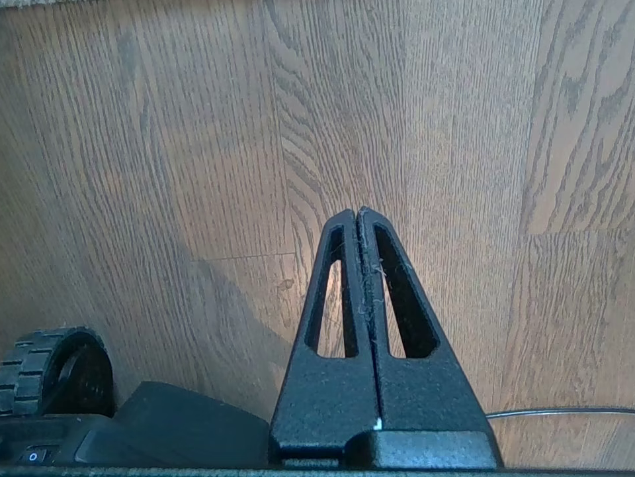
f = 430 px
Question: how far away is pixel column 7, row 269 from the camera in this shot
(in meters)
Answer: 0.505 meters

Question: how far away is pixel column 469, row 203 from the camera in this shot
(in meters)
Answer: 0.454 meters

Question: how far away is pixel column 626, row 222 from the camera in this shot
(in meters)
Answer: 0.461 meters

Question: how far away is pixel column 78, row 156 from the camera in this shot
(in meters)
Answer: 0.449 meters

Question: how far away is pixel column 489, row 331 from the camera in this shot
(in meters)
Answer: 0.516 meters

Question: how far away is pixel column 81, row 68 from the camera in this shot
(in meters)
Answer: 0.413 meters

